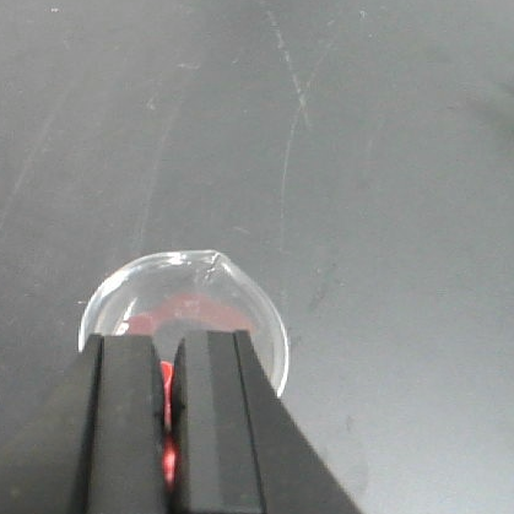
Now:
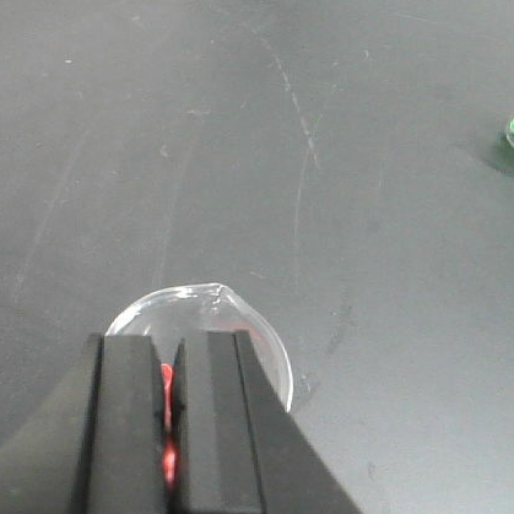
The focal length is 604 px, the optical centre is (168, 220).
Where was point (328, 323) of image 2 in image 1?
[312, 279]
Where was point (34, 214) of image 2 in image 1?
[15, 161]
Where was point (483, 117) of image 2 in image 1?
[478, 81]
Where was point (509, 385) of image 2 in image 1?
[492, 345]
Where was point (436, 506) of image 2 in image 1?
[413, 461]
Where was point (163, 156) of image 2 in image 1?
[150, 108]
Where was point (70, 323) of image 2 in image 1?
[48, 271]
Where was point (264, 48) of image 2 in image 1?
[258, 4]
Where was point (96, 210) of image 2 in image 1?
[79, 160]
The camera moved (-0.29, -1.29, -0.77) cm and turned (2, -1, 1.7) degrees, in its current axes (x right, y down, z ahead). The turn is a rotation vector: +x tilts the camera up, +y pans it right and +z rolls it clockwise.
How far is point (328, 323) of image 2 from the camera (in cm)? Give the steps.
Same point in image 1: (312, 279)
Lens distortion: small
With the camera's turn undone = (312, 279) rotated by (-2, 1, -1.7) degrees = (326, 296)
Parallax in y = 296 - 323 = -27 px
Pixels from centre = 296 - 220 = 76 px
Depth = (focal length * move down - pixels from centre * move ahead) / parallax = (604 * (-1.29) - 76 * (-0.77)) / (-27) = (-779.16 - (-58.52)) / (-27) = -720.64 / (-27) = 26.7 cm
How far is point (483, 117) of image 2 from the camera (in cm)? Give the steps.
Same point in image 1: (478, 81)
Lens distortion: small
With the camera's turn undone = (478, 81) rotated by (-2, 1, -1.7) degrees = (485, 93)
Parallax in y = 93 - 117 = -24 px
Pixels from centre = 93 - 220 = -127 px
Depth = (focal length * move down - pixels from centre * move ahead) / parallax = (604 * (-1.29) - (-127) * (-0.77)) / (-24) = (-779.16 - 97.79) / (-24) = -876.95 / (-24) = 36.5 cm
